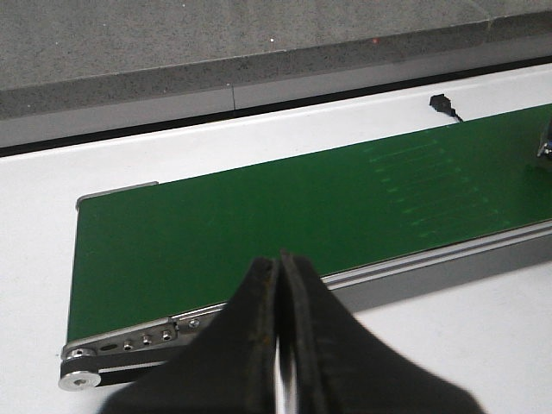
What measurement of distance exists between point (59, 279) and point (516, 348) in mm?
432

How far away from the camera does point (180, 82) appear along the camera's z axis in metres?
0.556

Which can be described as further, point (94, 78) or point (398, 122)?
point (398, 122)

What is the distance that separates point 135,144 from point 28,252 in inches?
7.60

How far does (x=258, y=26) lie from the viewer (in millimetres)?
606

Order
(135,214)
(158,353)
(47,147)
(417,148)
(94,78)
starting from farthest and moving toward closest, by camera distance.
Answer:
(47,147) → (94,78) → (417,148) → (135,214) → (158,353)

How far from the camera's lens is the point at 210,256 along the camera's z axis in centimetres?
36.3

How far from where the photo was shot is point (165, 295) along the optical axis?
1.107 ft

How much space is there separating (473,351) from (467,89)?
42.1 cm

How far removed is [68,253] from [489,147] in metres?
0.457

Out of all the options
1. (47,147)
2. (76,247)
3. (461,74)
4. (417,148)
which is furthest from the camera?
(461,74)

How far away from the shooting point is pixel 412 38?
1.919 feet

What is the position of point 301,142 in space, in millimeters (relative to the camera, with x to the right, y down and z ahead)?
(33, -61, 571)

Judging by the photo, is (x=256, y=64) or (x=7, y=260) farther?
(x=256, y=64)

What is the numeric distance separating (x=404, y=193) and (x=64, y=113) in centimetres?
43.9

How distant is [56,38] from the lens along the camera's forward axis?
602 millimetres

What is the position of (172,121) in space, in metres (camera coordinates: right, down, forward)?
(-0.148, -0.095, 0.605)

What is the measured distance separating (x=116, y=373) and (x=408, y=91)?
0.539m

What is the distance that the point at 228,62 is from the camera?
55.0 cm

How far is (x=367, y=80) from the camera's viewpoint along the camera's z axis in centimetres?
63.5

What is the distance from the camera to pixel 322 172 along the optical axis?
42.9cm

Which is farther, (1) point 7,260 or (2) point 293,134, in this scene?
(2) point 293,134

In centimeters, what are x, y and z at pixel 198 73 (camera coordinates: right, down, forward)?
(-10.1, -14.9, 55.2)
